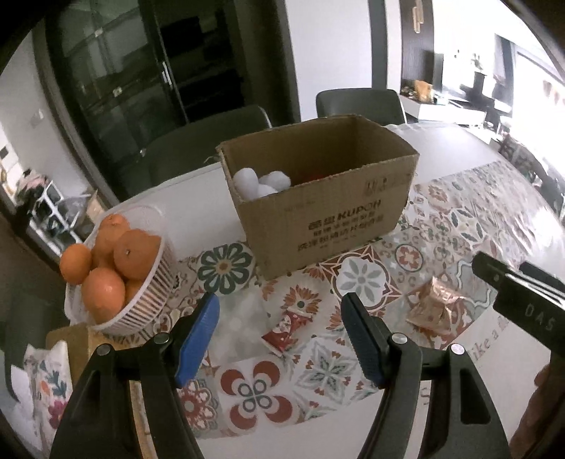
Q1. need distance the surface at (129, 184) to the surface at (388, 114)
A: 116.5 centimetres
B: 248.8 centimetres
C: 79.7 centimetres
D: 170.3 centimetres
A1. D

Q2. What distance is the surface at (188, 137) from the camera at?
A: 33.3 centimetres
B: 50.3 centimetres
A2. B

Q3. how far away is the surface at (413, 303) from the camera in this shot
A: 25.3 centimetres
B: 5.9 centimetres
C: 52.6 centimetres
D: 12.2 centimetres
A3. A

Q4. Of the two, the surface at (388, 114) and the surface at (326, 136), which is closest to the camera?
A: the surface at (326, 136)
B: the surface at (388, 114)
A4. A

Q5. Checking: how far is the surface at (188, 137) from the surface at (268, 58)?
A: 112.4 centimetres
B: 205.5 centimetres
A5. A

